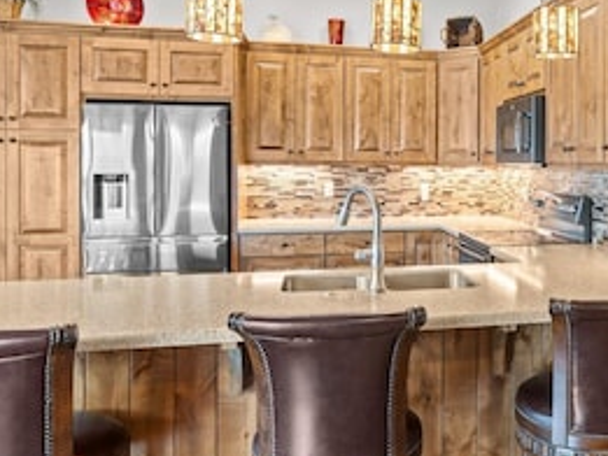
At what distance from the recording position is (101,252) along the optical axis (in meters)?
5.07

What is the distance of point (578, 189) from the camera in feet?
13.5

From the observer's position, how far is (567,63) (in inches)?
132

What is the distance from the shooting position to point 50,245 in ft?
16.8

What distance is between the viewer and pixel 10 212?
515 cm

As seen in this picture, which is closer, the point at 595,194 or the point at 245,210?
the point at 595,194

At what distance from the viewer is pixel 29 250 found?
5145 mm

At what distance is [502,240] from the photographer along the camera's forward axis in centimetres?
417

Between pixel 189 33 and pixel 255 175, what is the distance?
3488mm

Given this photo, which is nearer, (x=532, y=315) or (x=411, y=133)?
(x=532, y=315)

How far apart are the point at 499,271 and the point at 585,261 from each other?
1.81 feet

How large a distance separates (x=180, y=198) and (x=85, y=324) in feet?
9.17

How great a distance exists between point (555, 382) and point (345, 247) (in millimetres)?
3244

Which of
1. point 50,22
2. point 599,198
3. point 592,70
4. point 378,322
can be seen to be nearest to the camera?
point 378,322

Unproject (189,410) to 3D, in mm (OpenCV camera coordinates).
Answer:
(-350, 614, 2535)

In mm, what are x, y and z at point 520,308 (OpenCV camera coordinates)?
(717, 269, 2146)

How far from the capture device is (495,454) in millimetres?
2556

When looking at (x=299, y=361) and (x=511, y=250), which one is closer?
(x=299, y=361)

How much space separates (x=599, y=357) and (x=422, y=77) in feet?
12.7

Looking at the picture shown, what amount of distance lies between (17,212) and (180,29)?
1661 mm

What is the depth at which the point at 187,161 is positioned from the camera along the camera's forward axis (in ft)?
16.5

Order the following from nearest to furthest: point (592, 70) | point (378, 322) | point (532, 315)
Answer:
point (378, 322) < point (532, 315) < point (592, 70)

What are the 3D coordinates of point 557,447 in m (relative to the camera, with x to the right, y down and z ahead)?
(0.79, 0.69, 2.02)
